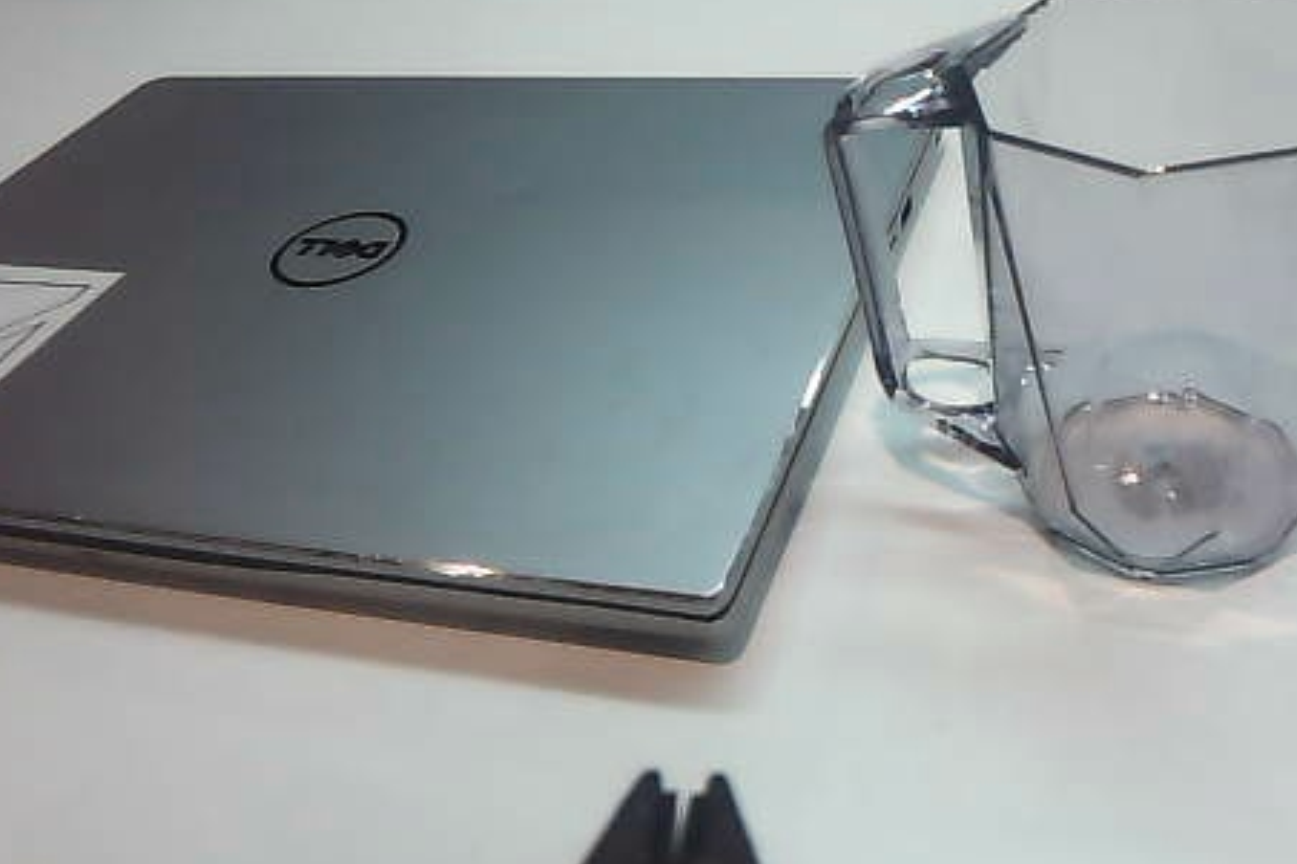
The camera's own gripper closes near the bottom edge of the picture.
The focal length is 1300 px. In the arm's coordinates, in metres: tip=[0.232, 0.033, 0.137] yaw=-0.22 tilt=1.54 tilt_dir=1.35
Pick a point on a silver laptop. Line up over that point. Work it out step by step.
Silver laptop: at (431, 351)
Spot straight below the gripper: below the picture
Error right in the picture: about -0.107 m
Error up in the picture: about 0.221 m
Picture right, in the arm's axes = (cos(yaw), sin(yaw)) = (cos(-0.22), sin(-0.22)) = (0.976, -0.218)
Picture up, in the arm's axes = (-sin(yaw), cos(yaw)) = (0.218, 0.976)
Move = error right * picture right + error up * picture up = -0.107 * (0.976, -0.218) + 0.221 * (0.218, 0.976) = (-0.056, 0.239) m
Target = tip + move = (0.232, 0.033) + (-0.056, 0.239) = (0.176, 0.272) m
Length of the move = sqrt((-0.056)^2 + 0.239^2) = 0.245 m
Lined up before the move (within 0.02 m)? 0.245 >= 0.02, so no
